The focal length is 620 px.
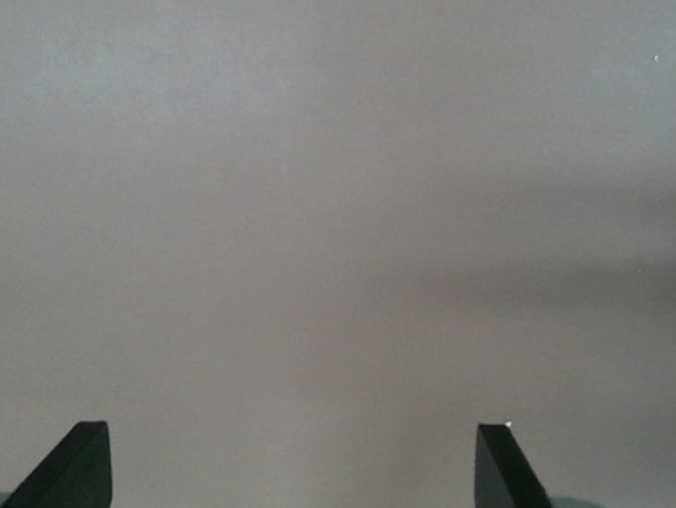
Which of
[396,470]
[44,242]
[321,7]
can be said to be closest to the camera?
[321,7]

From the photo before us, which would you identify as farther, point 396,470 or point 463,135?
point 396,470

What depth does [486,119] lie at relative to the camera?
597 millimetres

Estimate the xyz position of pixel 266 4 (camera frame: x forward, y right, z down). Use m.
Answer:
(0.580, -0.068, -0.238)

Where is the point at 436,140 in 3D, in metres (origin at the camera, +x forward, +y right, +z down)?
(0.602, 0.096, -0.111)

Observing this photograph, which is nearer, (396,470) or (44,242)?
(44,242)

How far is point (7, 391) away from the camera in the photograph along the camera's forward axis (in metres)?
0.673

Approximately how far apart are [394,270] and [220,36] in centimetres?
28.6

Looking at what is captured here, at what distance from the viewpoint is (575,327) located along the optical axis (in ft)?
2.099

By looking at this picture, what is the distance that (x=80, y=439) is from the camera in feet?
0.460

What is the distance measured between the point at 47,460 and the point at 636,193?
0.604 metres

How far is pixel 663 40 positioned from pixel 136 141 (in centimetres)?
51.8

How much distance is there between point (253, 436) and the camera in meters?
0.675

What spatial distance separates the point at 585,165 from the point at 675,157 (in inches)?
3.43

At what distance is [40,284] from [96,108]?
0.638 ft

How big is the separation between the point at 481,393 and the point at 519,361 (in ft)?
0.171

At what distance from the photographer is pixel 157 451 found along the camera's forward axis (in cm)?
68.2

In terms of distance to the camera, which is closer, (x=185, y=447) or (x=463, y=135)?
(x=463, y=135)

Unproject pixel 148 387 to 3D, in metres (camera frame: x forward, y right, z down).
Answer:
(0.667, -0.203, 0.141)

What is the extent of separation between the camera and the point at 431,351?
0.649 metres

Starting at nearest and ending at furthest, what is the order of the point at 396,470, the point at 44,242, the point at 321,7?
the point at 321,7
the point at 44,242
the point at 396,470

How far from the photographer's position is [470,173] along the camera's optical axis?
1.996ft

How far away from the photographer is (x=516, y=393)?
2.153ft
